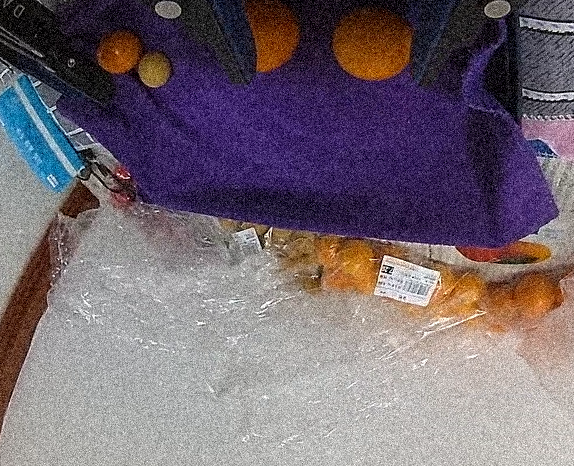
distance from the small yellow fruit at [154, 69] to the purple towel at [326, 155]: 13.1 centimeters
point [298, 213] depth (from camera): 27.6 centimeters
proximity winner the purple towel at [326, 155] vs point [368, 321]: The purple towel at [326, 155]
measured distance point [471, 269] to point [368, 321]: 10.9 centimeters
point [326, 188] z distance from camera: 26.2 centimeters
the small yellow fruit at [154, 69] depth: 20.8 centimeters
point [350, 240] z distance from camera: 32.6 centimeters
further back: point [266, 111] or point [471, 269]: Point [471, 269]
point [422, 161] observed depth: 20.2 centimeters
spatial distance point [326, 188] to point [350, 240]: 8.0 centimeters
